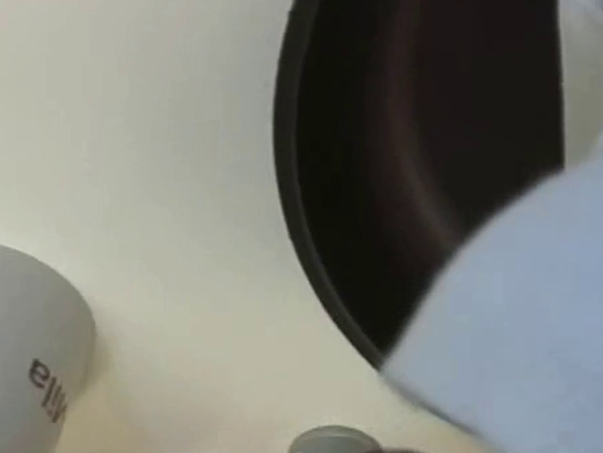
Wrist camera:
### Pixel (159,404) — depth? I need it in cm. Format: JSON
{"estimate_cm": 48.9}

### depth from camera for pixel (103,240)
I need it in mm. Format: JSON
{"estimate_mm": 428}

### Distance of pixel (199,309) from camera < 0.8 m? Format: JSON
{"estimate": true}

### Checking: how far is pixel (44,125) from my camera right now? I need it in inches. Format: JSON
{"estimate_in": 15.6}

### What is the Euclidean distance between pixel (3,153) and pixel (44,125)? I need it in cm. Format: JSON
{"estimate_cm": 2.2}

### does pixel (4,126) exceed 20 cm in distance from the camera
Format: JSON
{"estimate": true}

